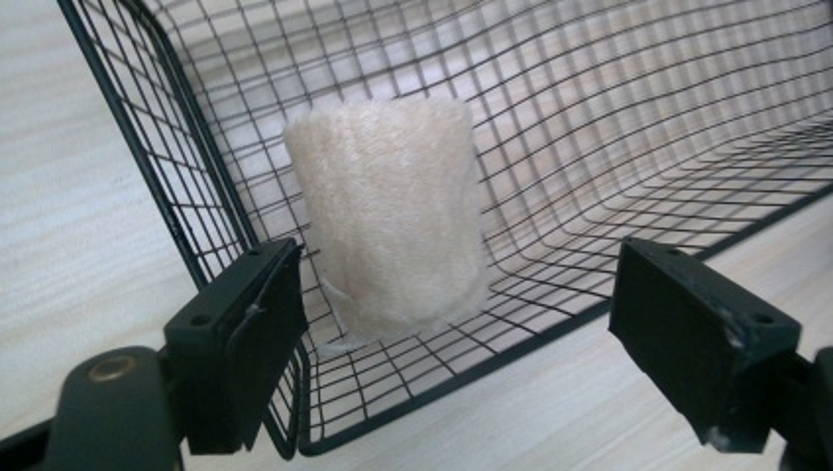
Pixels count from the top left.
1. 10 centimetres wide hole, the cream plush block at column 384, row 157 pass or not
yes
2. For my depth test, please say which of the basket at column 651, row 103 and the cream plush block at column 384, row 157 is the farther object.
the basket
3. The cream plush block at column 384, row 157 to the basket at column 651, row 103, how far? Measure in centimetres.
18 centimetres
